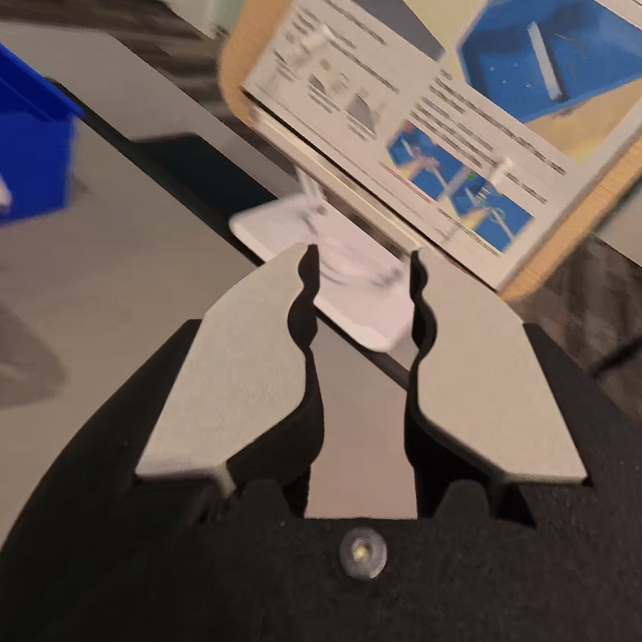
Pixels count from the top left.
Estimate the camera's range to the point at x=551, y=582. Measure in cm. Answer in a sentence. The estimated depth of the point at x=551, y=582 from the camera is 4.7 centimetres.
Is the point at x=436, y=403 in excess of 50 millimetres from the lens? yes
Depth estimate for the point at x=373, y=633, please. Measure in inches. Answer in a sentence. The distance between the lens and the point at x=373, y=633 is 1.8 inches.
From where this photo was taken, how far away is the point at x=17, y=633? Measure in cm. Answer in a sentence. The range from the camera to the point at x=17, y=633 is 5.3 centimetres.
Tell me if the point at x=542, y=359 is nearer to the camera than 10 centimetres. yes
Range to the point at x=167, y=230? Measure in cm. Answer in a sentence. In this image, the depth of the point at x=167, y=230 is roughly 40.8 centimetres.
